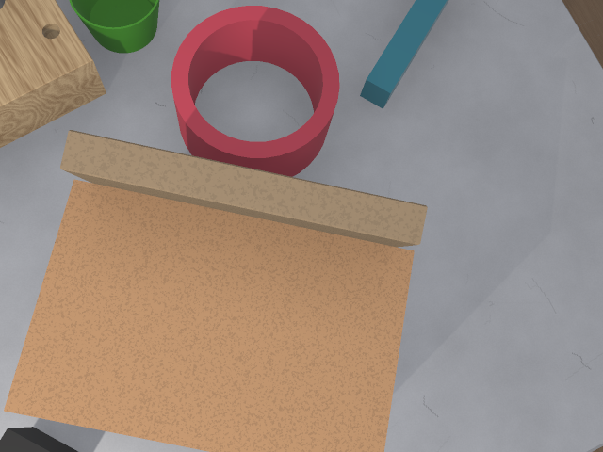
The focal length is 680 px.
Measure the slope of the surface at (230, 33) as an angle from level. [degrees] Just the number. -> 90
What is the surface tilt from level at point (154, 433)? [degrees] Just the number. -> 0
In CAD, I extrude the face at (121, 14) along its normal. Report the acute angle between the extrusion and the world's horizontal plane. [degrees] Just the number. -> 90
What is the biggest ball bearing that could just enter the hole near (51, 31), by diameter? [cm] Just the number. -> 1.0
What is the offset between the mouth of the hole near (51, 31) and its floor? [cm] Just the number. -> 0.8
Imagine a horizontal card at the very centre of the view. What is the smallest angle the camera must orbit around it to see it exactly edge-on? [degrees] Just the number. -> 74
